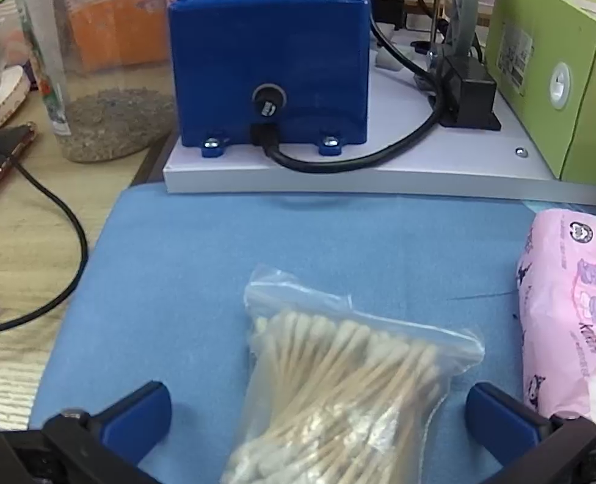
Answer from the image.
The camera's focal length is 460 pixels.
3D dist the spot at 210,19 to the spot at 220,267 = 114 millimeters.
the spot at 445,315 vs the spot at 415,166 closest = The spot at 445,315.
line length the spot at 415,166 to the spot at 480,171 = 34 millimeters.
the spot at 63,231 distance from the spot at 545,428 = 237 millimeters.
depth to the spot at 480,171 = 215 millimeters.
